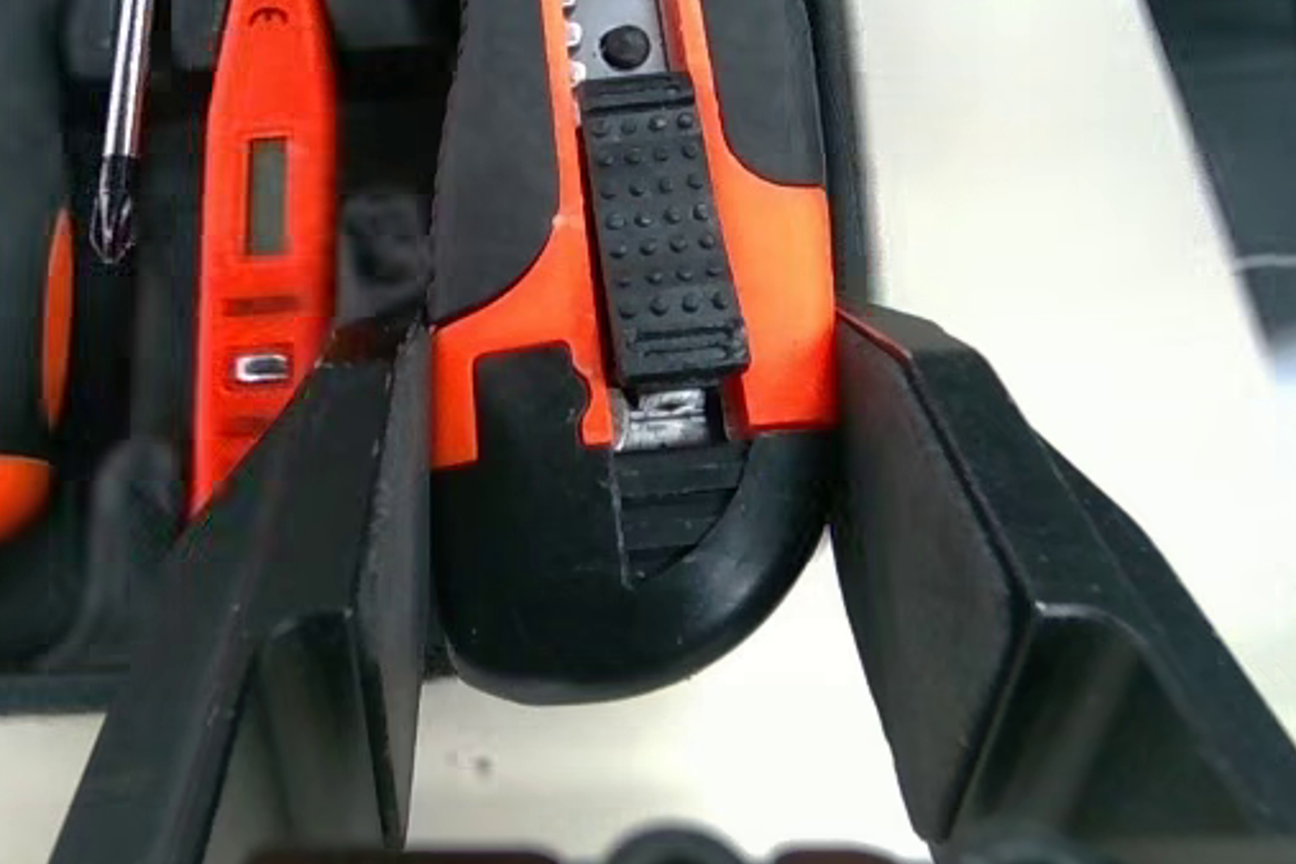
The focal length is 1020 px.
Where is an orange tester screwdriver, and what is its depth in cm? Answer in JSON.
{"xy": [269, 141], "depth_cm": 13.3}
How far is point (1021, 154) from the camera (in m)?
0.148
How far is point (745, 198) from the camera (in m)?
0.097
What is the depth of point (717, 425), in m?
0.093
